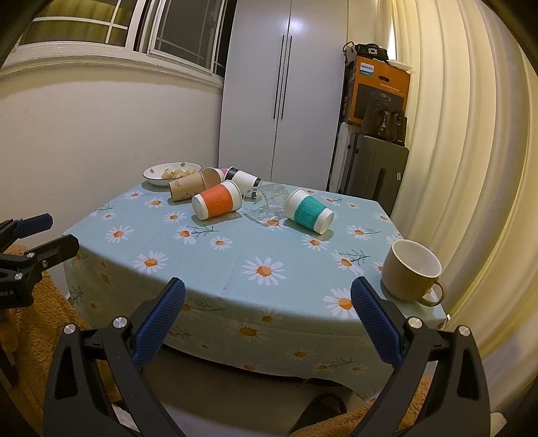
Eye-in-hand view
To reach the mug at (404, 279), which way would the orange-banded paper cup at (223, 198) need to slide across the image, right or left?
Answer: right
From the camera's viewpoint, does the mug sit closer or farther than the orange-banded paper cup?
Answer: closer
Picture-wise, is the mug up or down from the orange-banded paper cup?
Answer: down
